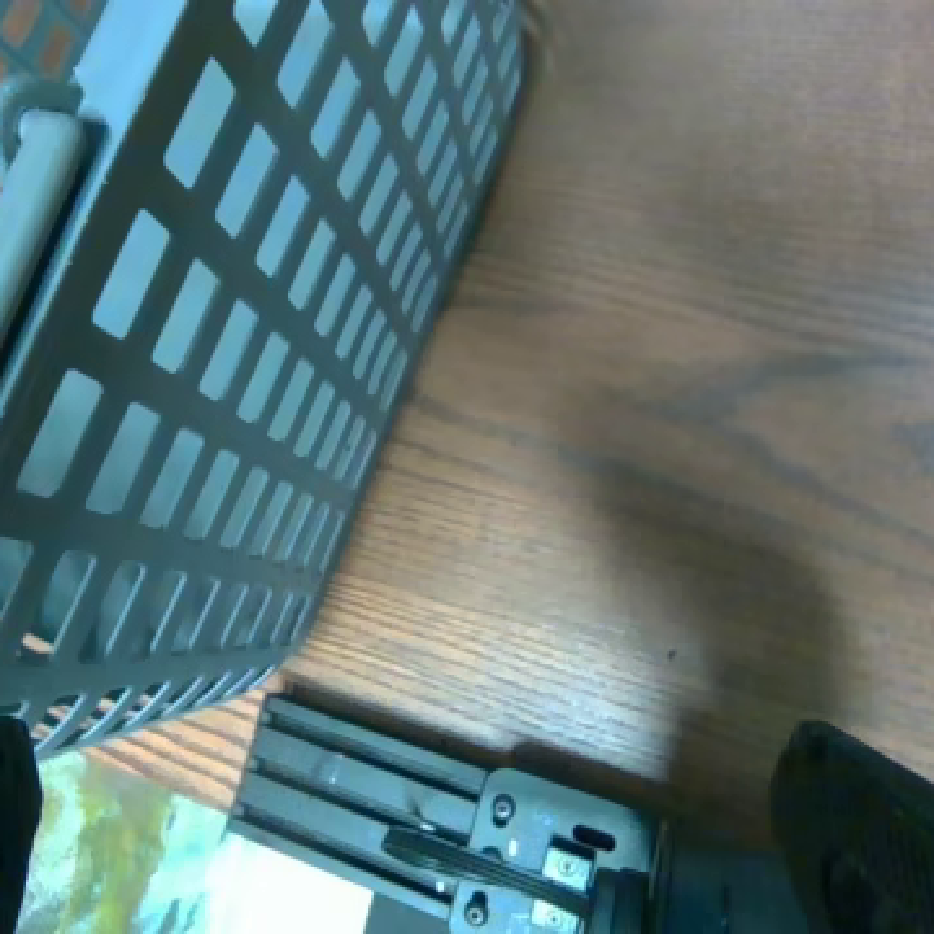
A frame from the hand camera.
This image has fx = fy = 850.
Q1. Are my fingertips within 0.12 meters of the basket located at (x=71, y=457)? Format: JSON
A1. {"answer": true}

